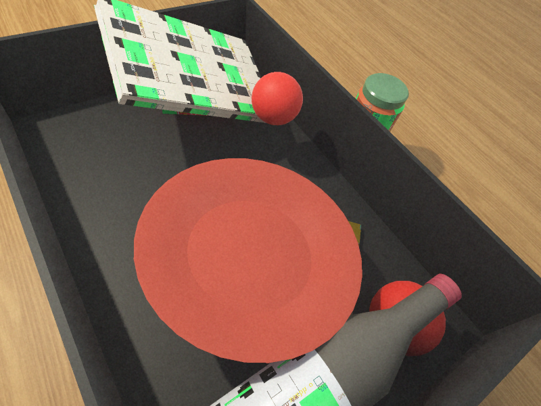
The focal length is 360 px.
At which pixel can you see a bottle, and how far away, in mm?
(349, 356), 293 mm

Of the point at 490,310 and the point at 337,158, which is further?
the point at 337,158

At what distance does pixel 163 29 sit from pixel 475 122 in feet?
1.888

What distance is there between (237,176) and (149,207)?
104 millimetres

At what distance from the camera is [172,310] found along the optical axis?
29.2 cm

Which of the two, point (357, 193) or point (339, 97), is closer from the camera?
point (339, 97)

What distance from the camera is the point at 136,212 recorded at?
465 mm

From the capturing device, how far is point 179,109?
0.419m

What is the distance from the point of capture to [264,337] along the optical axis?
30.1 centimetres

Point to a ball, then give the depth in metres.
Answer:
(276,98), 0.435 metres

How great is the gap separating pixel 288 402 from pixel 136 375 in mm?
173

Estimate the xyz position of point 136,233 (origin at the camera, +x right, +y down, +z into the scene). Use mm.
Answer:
(-120, 28, 322)

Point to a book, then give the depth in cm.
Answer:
(176, 63), 43.6 cm

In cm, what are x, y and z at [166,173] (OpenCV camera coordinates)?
(-14.7, -4.2, 50.6)

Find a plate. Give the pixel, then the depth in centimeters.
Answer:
(247, 260), 35.3 centimeters

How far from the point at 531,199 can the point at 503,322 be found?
0.280 m

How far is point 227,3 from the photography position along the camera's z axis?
1.872 ft

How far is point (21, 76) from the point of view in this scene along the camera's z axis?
0.480 metres

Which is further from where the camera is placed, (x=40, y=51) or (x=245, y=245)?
(x=40, y=51)

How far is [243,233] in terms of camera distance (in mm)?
371

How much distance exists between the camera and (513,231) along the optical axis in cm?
54.5
